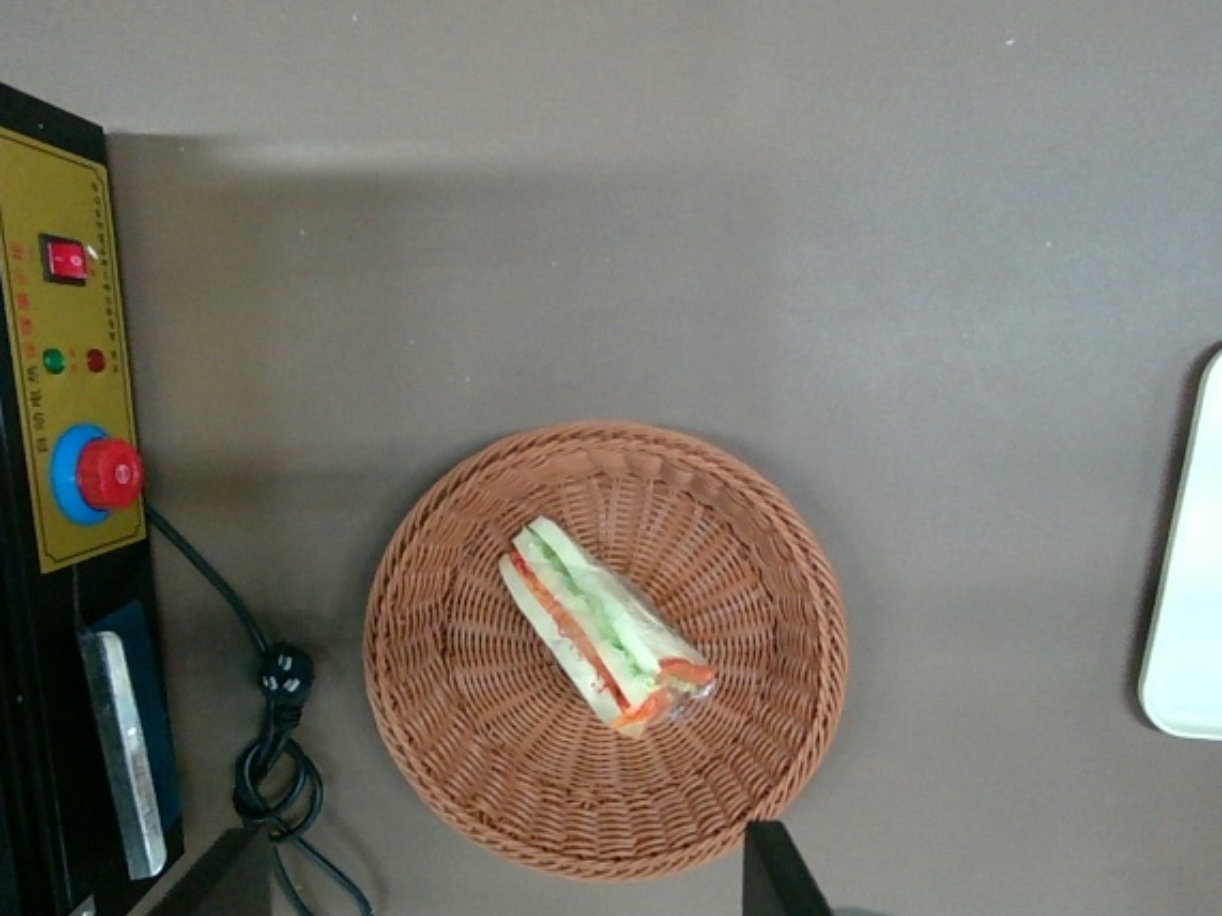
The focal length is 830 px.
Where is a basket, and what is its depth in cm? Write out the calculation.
Position in the image: (474, 775)
Edges: (364, 651), (846, 651)
Span in the image = 846 − 364 = 482 px
Real span ≈ 29.2 cm
Distance = focal length × real span / span in the image = 830 × 29.2 / 482 = 50.3 cm
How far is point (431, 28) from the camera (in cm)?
49.9
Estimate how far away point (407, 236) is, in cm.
51.8
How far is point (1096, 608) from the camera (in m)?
0.548
